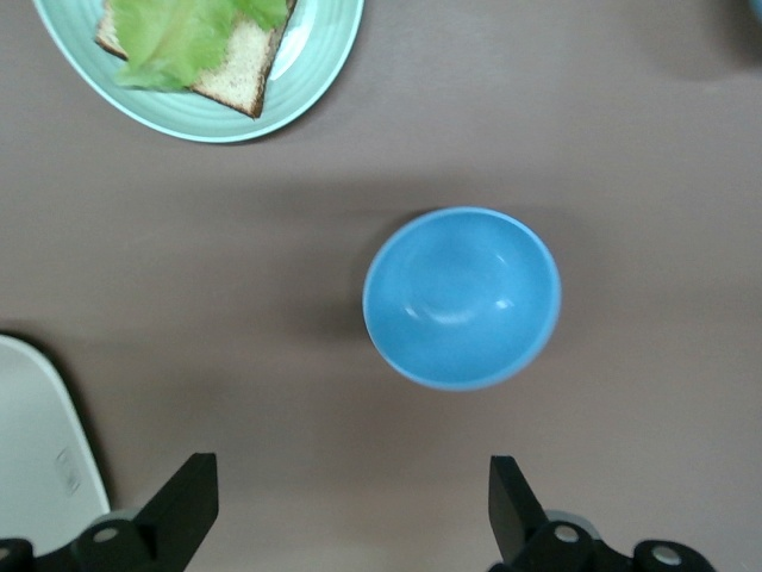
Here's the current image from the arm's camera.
Give the along-axis distance from the fingertip plane to the blue bowl located at (x=462, y=299). (in inches) Answer in JSON. Answer: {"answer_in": 7.7}
What planar nudge makes the fingers point straight at the blue bowl located at (x=462, y=299) in inches? Answer in JSON. Use signs: + is right and up. Answer: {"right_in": 2.7, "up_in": 1.5}
